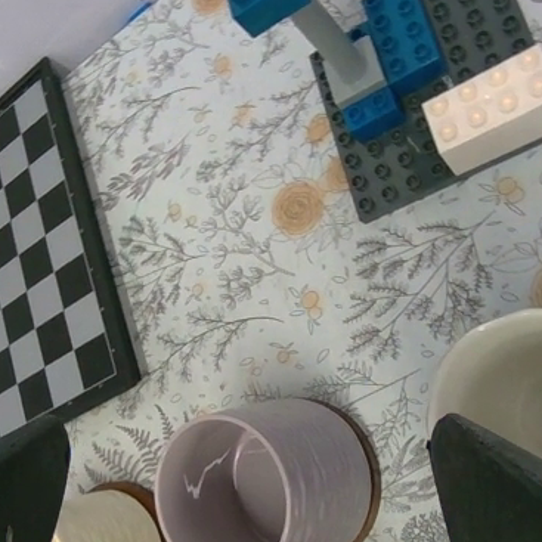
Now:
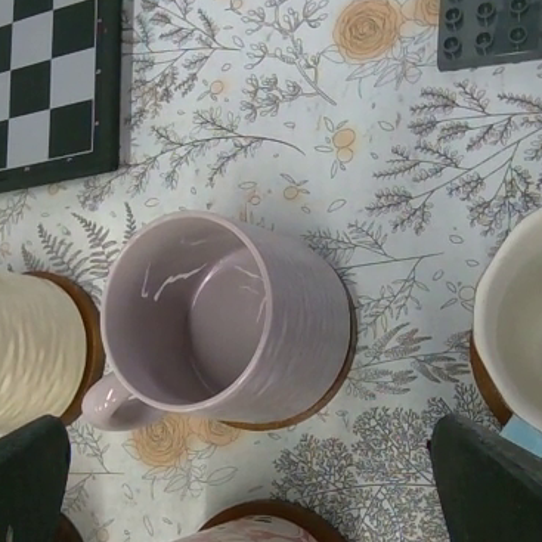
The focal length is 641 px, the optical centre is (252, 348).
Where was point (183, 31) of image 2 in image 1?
[158, 254]
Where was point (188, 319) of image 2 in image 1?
[236, 492]
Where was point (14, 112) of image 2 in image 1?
[47, 361]
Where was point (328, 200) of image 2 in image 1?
[314, 353]
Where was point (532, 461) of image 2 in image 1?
on the gripper
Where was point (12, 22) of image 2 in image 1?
[26, 291]
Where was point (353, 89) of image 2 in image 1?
[303, 258]
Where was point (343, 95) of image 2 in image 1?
[297, 265]
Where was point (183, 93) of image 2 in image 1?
[173, 302]
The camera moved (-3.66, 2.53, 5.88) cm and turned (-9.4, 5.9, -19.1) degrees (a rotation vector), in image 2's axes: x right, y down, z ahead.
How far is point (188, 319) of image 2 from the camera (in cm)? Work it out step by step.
Match in image 1: (236, 492)
Lens distortion: small
With the camera's turn undone = (236, 492) rotated by (9.4, -5.9, 19.1) degrees = (143, 364)
Parallax in x = 143 - 188 = -45 px
Pixels from centre = 143 - 252 = -109 px
Depth = (focal length · move right - pixels from centre · move ahead) / parallax = (641 · (-3.66) - (-109) · 5.88) / (-45) = (-2346.06 - (-640.92)) / (-45) = -1705.14 / (-45) = 37.9 cm
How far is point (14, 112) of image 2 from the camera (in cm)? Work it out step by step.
Match in image 1: (47, 361)
Lens distortion: small
With the camera's turn undone = (47, 361) rotated by (9.4, -5.9, 19.1) degrees = (-7, 172)
Parallax in y = 172 - 112 = 60 px
Pixels from centre = 172 - 348 = -176 px
Depth = (focal length · move down - pixels from centre · move ahead) / parallax = (641 · 2.53 - (-176) · 5.88) / 60 = (1621.73 - (-1034.88)) / 60 = 2656.61 / 60 = 44.3 cm
